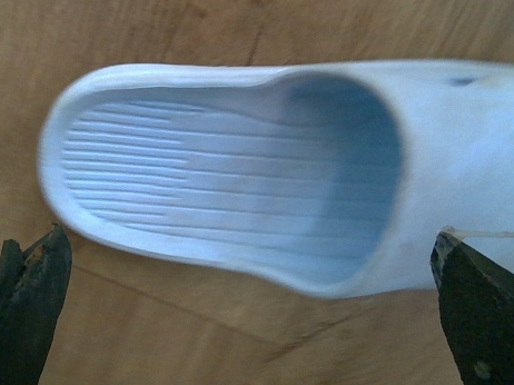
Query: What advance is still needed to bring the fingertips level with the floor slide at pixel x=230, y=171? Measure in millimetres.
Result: 84 mm.
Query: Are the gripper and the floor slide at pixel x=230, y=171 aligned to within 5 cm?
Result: Yes.
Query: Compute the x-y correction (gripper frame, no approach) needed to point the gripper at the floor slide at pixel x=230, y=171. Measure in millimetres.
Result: Right by 1 mm / down by 35 mm.
